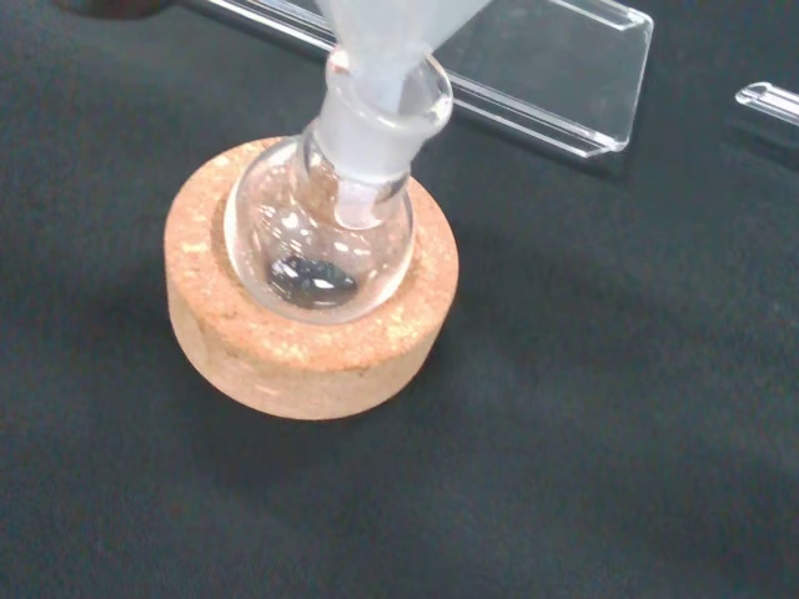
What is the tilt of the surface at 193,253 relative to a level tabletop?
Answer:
2 degrees
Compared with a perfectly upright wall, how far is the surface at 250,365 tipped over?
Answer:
2 degrees
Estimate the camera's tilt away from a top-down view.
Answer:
36 degrees
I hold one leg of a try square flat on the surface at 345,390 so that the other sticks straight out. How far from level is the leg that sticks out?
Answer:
1 degree
